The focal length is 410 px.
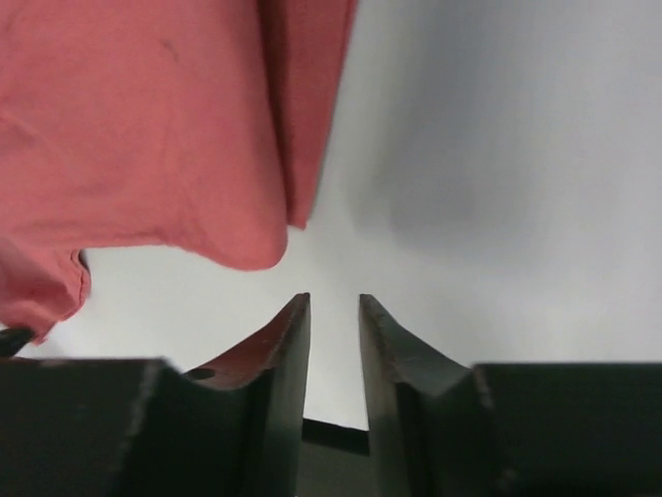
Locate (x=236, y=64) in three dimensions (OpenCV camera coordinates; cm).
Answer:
(-3.7, -7.2, 14.2)

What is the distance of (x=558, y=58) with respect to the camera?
12.1 cm

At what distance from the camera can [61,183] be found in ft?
0.854

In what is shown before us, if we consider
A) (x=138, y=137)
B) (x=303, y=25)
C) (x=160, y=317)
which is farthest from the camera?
(x=160, y=317)

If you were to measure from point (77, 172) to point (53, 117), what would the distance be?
35 millimetres

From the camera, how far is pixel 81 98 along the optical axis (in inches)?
8.29

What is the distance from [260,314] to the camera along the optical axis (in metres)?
0.275

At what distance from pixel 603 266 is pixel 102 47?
24.4cm

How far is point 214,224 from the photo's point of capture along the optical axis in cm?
20.1

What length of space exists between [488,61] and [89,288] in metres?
0.380

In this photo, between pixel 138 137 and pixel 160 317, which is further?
pixel 160 317

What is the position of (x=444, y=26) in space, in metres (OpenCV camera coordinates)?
(0.036, -0.078, 0.128)

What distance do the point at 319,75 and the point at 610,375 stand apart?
0.146 meters

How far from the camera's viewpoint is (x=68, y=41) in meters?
0.189

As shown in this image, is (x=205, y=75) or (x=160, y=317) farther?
(x=160, y=317)

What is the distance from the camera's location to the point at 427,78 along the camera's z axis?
140 mm

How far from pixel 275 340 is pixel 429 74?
10.7 cm

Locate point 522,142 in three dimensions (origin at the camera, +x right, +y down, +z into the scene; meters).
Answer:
(0.067, -0.042, 0.139)

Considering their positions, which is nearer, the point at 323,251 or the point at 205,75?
the point at 205,75

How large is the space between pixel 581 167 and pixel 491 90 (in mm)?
42

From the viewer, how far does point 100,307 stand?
38.3 centimetres

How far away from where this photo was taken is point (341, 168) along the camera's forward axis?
7.01 inches

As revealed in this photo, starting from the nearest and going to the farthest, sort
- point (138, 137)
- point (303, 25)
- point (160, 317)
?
point (303, 25)
point (138, 137)
point (160, 317)
